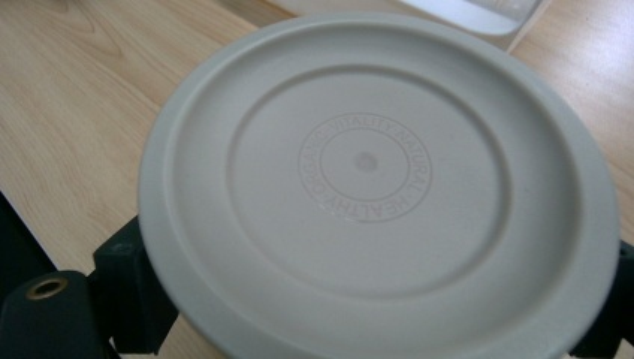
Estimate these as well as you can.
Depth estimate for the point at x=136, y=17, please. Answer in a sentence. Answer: I'd say 250 millimeters.
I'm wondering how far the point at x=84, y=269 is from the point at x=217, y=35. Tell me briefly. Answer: roughly 179 millimeters
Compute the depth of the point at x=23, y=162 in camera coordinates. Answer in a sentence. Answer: I'd say 176 millimeters.
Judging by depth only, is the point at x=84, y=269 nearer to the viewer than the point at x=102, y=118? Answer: Yes.
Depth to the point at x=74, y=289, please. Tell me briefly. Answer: About 58 millimeters.
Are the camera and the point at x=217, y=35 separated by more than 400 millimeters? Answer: No.
